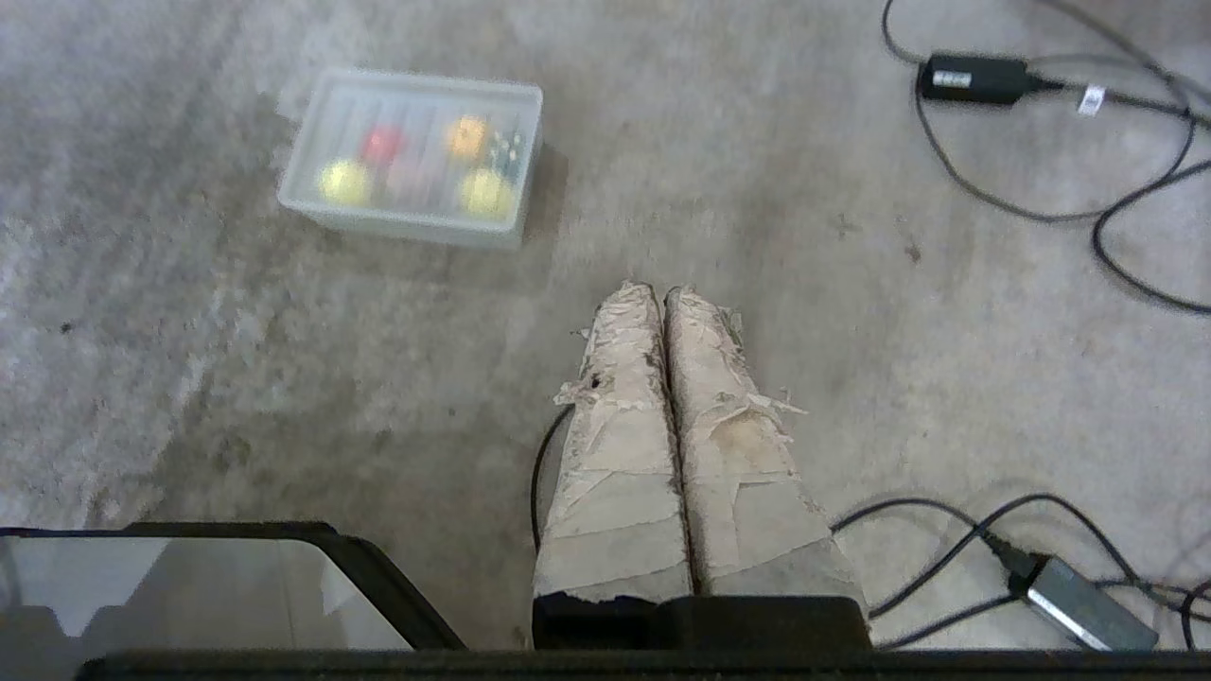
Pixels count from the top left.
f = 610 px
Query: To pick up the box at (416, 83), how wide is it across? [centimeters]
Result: 18.8 centimeters.
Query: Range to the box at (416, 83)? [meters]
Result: 0.699 meters.
